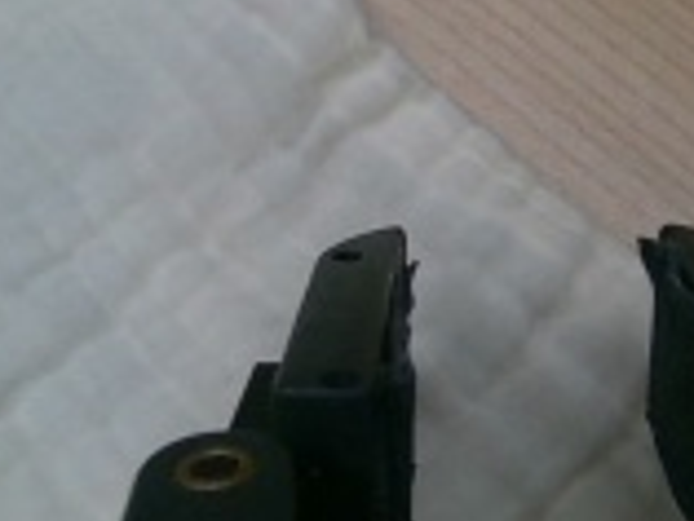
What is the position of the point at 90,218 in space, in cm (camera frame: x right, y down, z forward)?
(-3.4, -0.6, 13.3)

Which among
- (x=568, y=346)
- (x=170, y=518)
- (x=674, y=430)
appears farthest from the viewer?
(x=568, y=346)

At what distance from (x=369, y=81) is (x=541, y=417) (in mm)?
53

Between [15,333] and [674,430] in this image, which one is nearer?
[674,430]

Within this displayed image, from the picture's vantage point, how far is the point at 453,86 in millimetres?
135

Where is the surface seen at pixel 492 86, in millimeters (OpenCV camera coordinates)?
(21, -25, 135)

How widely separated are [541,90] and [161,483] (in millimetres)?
87

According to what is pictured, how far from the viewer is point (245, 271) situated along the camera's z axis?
0.419 ft

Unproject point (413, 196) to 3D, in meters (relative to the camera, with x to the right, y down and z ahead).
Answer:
(0.009, -0.009, 0.130)

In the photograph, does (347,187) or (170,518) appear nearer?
(170,518)

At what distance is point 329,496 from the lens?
7.0 centimetres

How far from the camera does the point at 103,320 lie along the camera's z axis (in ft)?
0.418

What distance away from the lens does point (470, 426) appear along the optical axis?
0.383 feet

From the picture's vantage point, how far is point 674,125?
12.9 centimetres

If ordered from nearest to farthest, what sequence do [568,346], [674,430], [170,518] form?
[170,518]
[674,430]
[568,346]

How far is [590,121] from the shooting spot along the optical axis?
13.1 centimetres

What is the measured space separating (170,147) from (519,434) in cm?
6.2

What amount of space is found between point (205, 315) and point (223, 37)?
4.3 centimetres

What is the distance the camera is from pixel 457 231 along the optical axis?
0.127 m

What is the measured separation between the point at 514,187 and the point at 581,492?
0.134 ft

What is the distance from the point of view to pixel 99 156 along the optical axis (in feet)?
0.449

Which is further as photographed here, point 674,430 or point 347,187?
point 347,187
